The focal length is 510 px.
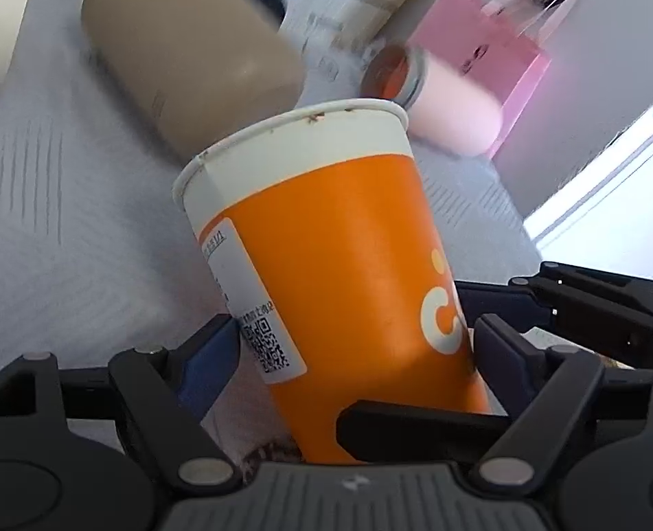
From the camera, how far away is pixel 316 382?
13.9 centimetres

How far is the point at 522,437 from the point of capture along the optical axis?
0.229 ft

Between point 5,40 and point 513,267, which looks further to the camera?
point 513,267

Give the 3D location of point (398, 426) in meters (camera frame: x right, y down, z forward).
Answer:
(0.017, 0.040, 0.122)

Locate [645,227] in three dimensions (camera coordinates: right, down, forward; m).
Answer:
(0.809, -0.076, 1.121)

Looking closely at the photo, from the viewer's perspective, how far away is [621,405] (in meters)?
0.089

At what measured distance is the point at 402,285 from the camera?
13.7cm

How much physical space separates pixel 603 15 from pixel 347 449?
961 mm

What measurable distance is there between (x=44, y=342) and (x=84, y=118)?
11.1 cm

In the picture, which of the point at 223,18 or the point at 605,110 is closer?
the point at 223,18

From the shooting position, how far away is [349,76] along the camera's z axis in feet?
1.275

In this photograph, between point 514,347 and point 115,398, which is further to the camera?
point 514,347

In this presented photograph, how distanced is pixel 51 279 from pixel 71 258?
0.042ft

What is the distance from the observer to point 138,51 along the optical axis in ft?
0.666

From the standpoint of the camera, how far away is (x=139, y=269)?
0.627ft

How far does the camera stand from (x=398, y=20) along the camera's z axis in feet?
3.853

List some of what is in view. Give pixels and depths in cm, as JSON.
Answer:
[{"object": "orange paper cup", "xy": [340, 275], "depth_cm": 13.4}, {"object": "pink bottle", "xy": [443, 103], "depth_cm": 35.5}, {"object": "tan tumbler", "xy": [189, 48], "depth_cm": 19.6}]

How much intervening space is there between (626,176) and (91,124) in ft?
3.177
